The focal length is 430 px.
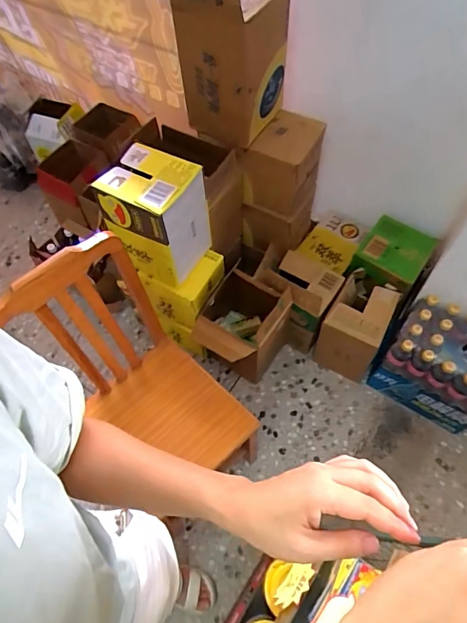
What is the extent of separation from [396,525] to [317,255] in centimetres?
128.3

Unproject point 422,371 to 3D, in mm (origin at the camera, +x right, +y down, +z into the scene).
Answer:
(543, 172, 1229)

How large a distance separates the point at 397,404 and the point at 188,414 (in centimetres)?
79.0

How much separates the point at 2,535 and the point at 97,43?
1552 millimetres

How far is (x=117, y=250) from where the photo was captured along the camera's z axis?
876mm

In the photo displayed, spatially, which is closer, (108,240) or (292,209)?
(108,240)

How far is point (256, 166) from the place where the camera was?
1.22 metres

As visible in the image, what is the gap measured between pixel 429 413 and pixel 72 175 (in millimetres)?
1427

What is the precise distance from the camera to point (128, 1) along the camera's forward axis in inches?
46.78

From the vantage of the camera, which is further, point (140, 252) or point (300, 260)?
point (300, 260)

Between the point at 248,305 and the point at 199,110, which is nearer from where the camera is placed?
the point at 199,110

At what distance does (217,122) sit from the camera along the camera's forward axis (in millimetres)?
1151

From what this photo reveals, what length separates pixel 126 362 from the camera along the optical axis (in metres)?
1.10

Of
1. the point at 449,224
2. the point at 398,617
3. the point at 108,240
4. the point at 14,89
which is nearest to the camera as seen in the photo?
the point at 398,617

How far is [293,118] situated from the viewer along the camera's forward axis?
1.21m

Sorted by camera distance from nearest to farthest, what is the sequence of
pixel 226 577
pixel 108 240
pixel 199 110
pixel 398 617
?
pixel 398 617
pixel 108 240
pixel 199 110
pixel 226 577

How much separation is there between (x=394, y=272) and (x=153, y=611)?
1149mm

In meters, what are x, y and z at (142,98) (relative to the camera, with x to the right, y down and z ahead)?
(-0.324, -0.755, 1.515)

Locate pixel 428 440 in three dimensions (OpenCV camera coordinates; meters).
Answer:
(0.644, 0.425, 1.409)

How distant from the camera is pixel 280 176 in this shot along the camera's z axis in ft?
4.04

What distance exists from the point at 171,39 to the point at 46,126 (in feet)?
2.26

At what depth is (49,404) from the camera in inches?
14.93

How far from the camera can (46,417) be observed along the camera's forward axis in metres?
0.37
